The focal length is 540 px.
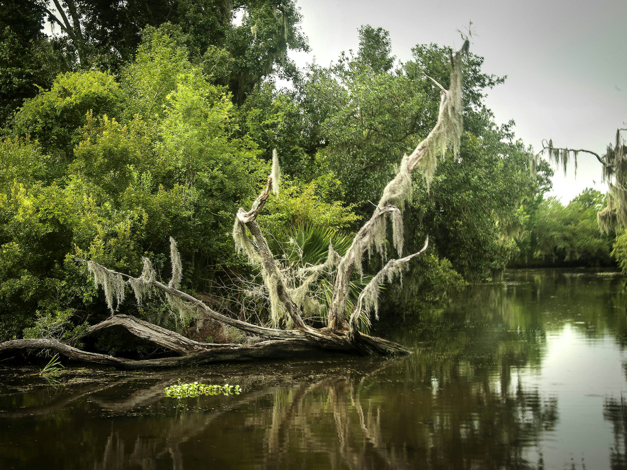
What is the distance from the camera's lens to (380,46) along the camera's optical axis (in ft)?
87.8

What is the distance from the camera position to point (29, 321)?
1271cm

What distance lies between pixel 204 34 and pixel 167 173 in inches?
436

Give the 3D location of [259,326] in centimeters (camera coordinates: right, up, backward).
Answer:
(-128, -218, -1272)

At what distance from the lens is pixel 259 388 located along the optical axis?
1043cm

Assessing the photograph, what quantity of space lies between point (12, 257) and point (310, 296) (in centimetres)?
725

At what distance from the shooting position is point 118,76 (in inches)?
880

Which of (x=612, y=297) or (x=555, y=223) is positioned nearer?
(x=612, y=297)

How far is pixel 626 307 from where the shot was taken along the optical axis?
2287 cm

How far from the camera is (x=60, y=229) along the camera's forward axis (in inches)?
541

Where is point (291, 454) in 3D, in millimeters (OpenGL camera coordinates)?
(-277, -2776, -6803)

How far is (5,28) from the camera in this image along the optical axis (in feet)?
68.9

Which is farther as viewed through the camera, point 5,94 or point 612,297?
point 612,297

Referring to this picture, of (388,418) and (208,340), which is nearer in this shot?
(388,418)

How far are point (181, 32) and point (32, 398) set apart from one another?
17.1 m

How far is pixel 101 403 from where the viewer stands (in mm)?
9199

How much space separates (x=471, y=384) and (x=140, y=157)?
404 inches

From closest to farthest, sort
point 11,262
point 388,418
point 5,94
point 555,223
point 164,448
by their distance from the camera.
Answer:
1. point 164,448
2. point 388,418
3. point 11,262
4. point 5,94
5. point 555,223

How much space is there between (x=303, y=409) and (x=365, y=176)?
39.6 feet

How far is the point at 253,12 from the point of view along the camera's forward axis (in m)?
24.2

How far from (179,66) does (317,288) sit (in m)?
10.4

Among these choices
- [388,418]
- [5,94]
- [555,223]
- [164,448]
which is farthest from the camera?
[555,223]

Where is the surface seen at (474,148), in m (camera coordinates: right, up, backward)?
(5.89, 3.16, -19.75)
